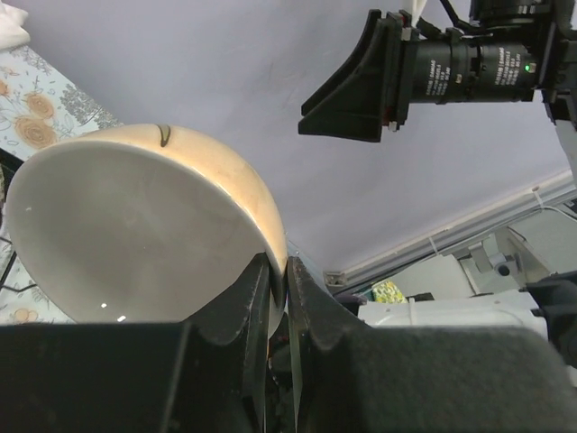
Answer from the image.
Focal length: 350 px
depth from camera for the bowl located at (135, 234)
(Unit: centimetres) 17.5 centimetres
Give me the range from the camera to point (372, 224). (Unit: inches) 28.9 inches
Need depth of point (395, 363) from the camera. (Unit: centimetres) 3.1 centimetres
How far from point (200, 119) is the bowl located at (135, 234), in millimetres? 391 millimetres
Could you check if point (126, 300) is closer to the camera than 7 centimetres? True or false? false
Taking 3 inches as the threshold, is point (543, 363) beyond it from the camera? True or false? false
